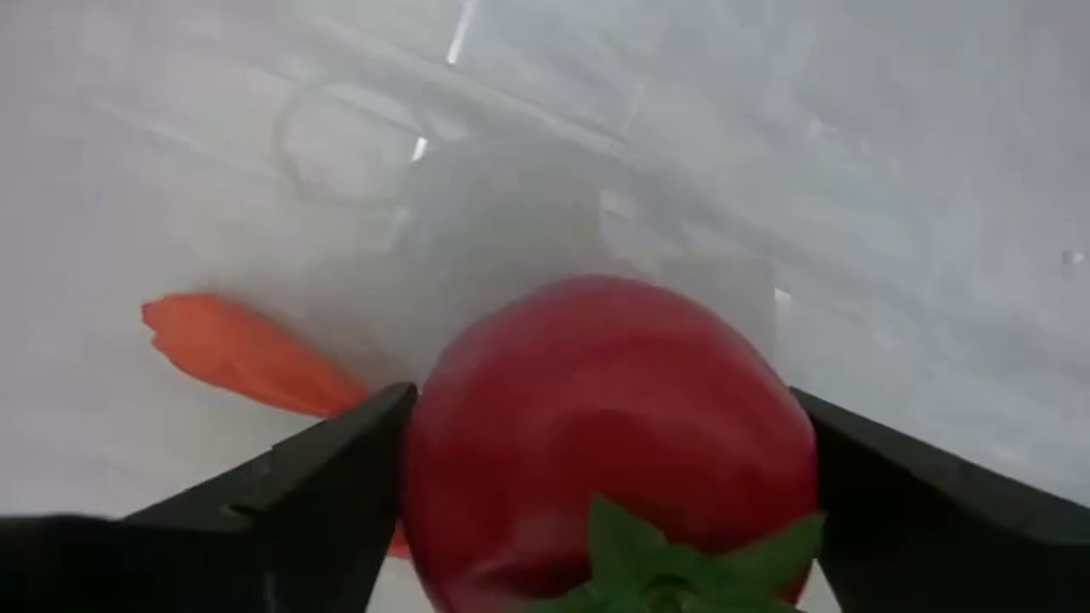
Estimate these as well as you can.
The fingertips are 1.7 cm off the table.
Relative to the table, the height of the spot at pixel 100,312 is 0.0 cm.
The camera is 12.0 cm above the table.
